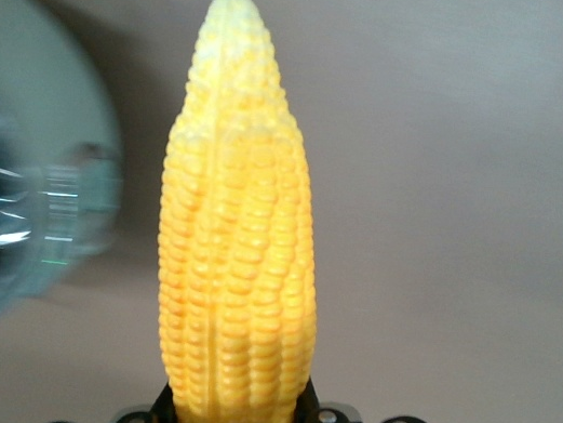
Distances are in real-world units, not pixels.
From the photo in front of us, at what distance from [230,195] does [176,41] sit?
0.264m

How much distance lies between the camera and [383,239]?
0.384 metres

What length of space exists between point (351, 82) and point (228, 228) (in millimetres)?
257

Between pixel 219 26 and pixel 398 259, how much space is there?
0.324 metres

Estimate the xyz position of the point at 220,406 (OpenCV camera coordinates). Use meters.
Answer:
(-0.017, 0.055, 0.115)

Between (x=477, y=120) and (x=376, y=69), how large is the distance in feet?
0.297

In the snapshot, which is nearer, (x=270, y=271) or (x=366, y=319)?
(x=270, y=271)

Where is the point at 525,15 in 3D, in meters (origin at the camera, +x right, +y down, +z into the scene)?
(0.173, -0.139, 0.304)

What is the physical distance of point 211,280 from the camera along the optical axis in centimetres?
10.8

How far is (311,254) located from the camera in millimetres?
119

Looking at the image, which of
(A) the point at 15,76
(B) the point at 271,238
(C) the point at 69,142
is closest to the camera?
(B) the point at 271,238

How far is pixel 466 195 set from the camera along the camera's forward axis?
0.362 meters

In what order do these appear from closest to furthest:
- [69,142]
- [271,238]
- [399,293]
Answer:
[271,238] → [69,142] → [399,293]

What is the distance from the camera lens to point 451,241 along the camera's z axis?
1.251 ft

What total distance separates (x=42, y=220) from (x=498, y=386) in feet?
1.534

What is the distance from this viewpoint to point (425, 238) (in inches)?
15.01

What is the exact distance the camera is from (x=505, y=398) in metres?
0.455

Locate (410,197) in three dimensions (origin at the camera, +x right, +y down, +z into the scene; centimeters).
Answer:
(11.1, -1.2, 36.6)

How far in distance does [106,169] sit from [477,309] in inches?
14.22

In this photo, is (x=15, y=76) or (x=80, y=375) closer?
(x=15, y=76)

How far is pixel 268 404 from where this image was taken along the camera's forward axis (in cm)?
11.7

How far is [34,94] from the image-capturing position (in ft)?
0.835

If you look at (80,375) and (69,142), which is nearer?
(69,142)
